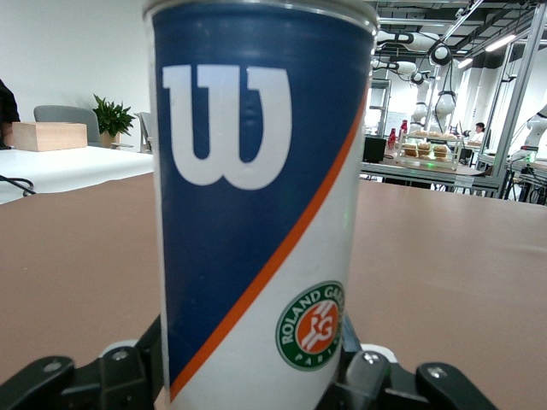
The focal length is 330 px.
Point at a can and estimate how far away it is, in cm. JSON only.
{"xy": [259, 81], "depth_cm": 6.9}
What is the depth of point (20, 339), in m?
0.253
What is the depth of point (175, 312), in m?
0.091
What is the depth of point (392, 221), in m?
0.673
